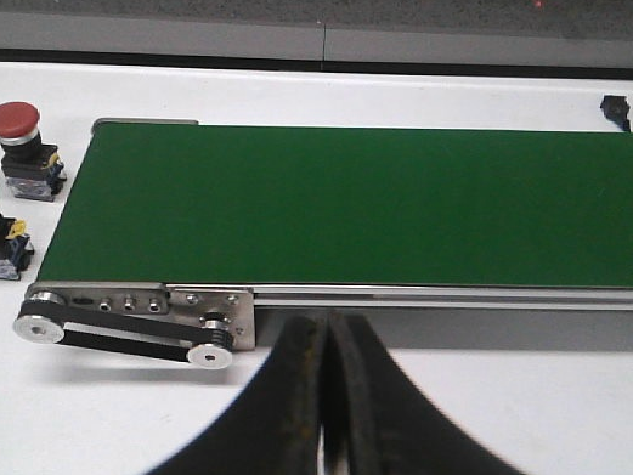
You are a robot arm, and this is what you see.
The distance from the camera to point 571,269 comes out to three hundred sixty-eight millimetres.
The distance from the camera to point 532,113 is five hundred eighty-five millimetres.
The camera sees point 498,232 at a depth of three hundred eighty-six millimetres.
